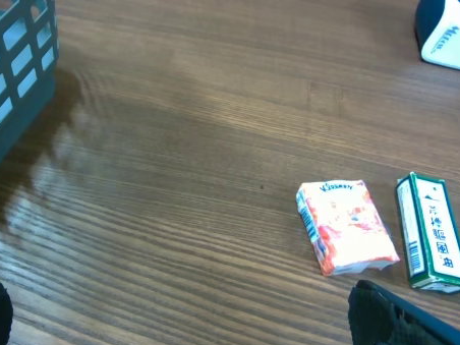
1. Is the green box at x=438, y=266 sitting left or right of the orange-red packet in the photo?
right
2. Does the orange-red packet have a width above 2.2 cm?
yes
